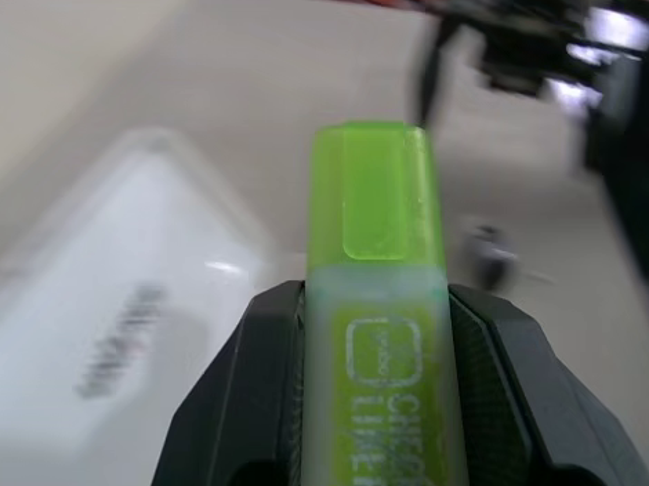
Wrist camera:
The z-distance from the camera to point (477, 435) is 2.8 inches.
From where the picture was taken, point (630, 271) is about 13.2 inches away.
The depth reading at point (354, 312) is 3.3 inches.
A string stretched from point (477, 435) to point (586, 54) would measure 10.3 inches.
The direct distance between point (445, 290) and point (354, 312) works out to 0.6 inches.
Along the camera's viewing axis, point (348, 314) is 3.3 inches out.
